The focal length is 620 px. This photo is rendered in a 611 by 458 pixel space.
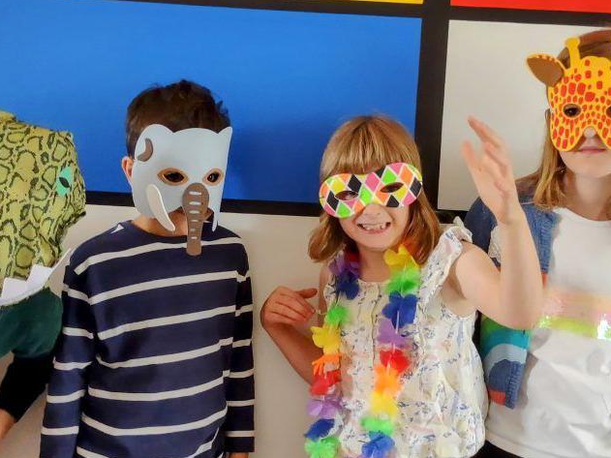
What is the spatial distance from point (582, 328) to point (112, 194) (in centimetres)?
99

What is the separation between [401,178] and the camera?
1.14 m

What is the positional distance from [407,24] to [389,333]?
0.66 metres

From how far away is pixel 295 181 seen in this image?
138 centimetres

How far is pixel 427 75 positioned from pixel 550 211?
1.27ft

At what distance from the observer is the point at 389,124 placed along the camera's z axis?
3.92 feet

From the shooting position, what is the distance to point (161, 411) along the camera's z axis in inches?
47.7

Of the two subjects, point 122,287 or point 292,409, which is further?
point 292,409

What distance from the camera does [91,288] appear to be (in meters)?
1.19

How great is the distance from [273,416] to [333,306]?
0.35 m

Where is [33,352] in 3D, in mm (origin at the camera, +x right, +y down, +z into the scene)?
(-510, 233, 1142)

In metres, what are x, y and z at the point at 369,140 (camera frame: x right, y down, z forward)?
(0.12, -0.16, 1.17)

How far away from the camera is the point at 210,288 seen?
4.11ft

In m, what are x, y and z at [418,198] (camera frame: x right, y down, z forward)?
(0.21, -0.06, 1.21)

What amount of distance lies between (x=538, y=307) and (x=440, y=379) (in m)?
0.25

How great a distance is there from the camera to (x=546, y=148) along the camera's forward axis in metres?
1.28

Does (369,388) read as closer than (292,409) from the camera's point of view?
Yes

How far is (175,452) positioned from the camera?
1.22 m

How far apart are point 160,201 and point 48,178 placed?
24 centimetres

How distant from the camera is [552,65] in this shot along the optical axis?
1166 millimetres
